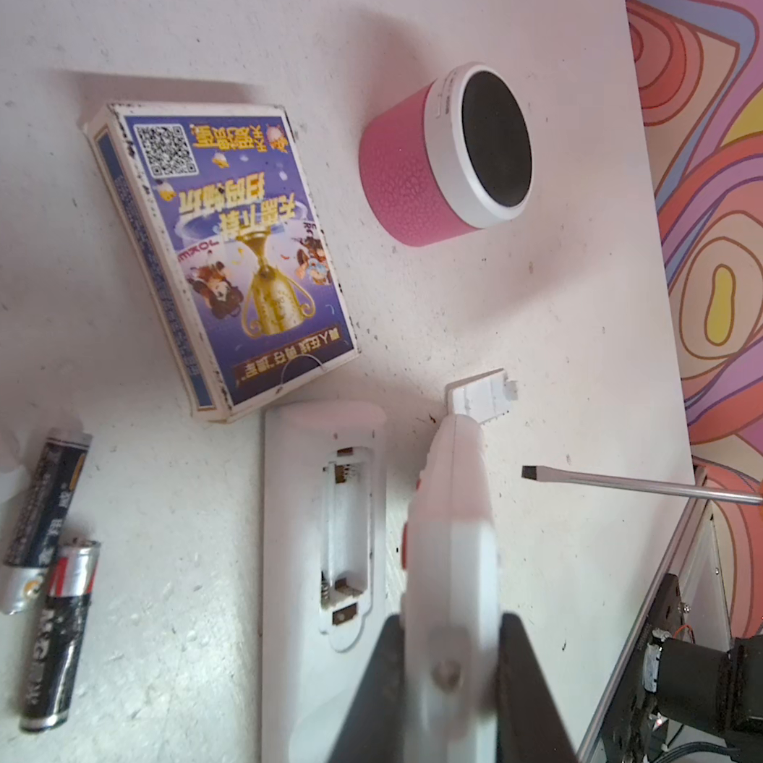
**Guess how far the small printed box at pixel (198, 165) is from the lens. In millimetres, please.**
about 149 millimetres

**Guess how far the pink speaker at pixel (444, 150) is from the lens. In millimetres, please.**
about 192 millimetres

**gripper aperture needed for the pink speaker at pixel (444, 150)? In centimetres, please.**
about 7.8 centimetres

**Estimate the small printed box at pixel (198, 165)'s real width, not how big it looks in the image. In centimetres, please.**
about 6.0 centimetres

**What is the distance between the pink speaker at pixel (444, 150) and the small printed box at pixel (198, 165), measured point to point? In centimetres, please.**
about 9.0 centimetres

